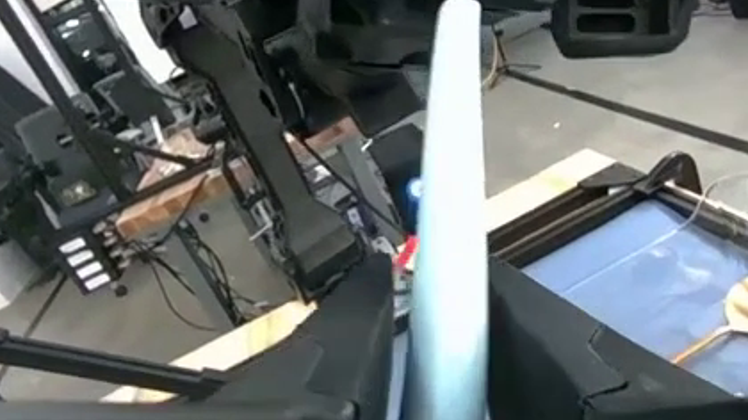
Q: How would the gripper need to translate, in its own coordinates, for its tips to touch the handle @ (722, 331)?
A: right: 25.5 cm / down: 21.6 cm / forward: 29.3 cm
